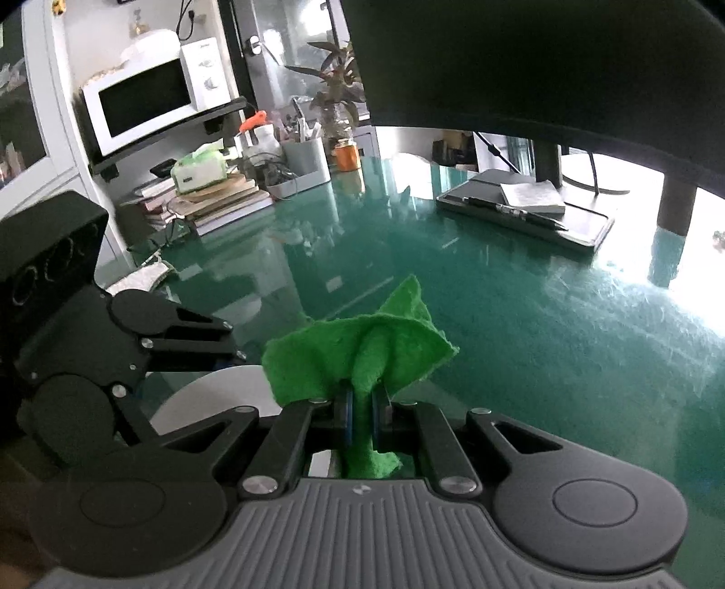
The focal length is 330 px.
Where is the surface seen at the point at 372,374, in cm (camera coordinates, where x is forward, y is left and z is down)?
(14.0, -0.6, 2.8)

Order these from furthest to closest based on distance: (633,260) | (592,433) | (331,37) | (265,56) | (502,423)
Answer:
(331,37)
(265,56)
(633,260)
(592,433)
(502,423)

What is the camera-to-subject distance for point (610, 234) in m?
0.317

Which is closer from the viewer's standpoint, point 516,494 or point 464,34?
point 516,494

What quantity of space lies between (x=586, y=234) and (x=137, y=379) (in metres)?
0.414

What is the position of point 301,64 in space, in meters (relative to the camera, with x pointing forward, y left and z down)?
(1.069, 0.226, -0.962)

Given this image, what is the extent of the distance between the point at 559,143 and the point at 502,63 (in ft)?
0.363

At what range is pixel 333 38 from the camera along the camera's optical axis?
3.528 feet

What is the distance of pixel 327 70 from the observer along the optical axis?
682 mm

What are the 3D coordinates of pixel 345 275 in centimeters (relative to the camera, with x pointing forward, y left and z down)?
(34.0, 1.3, -3.2)

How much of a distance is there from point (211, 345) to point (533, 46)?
15.83 inches

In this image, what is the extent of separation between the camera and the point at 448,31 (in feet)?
0.965

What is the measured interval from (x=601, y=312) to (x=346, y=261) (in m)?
0.259

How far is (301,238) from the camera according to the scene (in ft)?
1.430

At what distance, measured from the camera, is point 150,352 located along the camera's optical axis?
0.159 metres

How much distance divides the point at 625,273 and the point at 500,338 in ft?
0.565

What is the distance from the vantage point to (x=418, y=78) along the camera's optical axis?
37.9 centimetres

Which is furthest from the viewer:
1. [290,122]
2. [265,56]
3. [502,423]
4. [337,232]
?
[265,56]

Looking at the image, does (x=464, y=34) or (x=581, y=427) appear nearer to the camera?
(x=581, y=427)

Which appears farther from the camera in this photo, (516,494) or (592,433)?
(592,433)

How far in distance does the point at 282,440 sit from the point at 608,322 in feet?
0.868

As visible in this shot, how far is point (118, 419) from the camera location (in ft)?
0.399

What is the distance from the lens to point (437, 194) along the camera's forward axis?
0.476m
